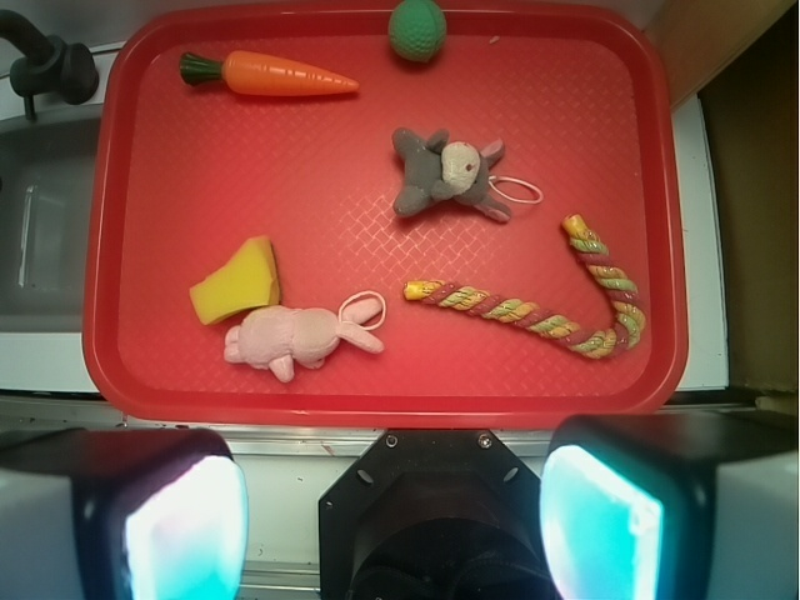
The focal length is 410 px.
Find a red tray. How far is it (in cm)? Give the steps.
Location: (375, 386)
Endpoints: (94, 210), (677, 216)
Apparent size = sqrt((677 - 94)**2 + (216 - 210)**2) = 583 px
Physical size ~ 42.0 cm
Depth = focal length * physical size / apparent size = 410 * 42.0 / 583 = 29.5 cm
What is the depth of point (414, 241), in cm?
29.5
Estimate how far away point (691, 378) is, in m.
0.28
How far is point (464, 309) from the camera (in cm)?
27.9
